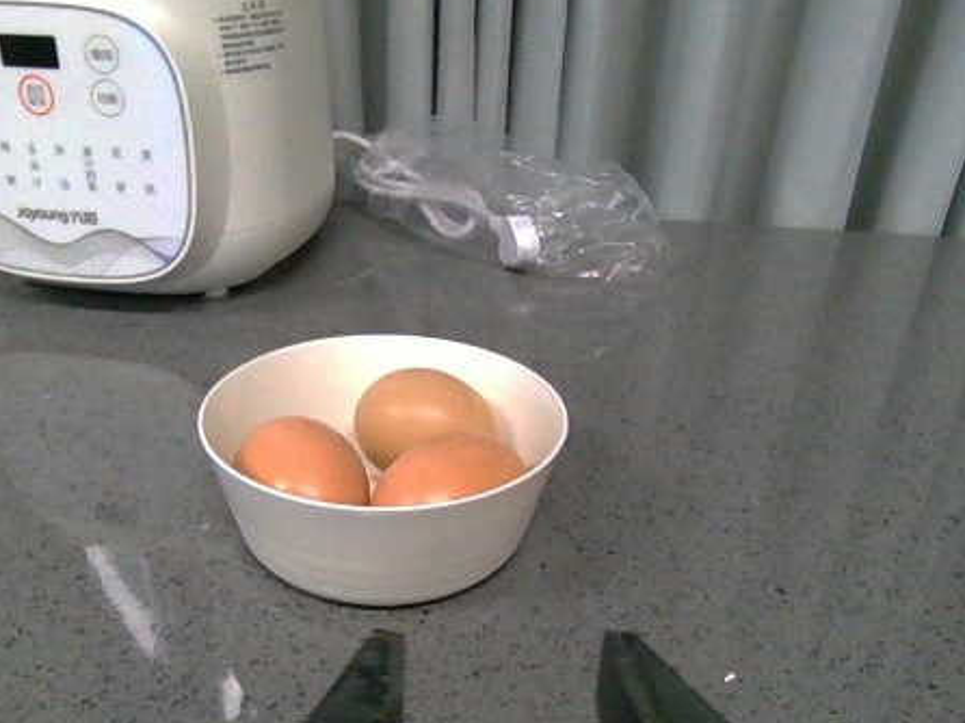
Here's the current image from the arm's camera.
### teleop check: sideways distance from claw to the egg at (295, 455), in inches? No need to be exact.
left 2 in

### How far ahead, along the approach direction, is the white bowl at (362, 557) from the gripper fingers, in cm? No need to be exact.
~12 cm

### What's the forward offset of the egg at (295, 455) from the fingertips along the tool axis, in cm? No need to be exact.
~16 cm

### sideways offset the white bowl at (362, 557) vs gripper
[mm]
left 24 mm

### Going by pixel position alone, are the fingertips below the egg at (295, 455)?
yes

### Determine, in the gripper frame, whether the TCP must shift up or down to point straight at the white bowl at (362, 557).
down

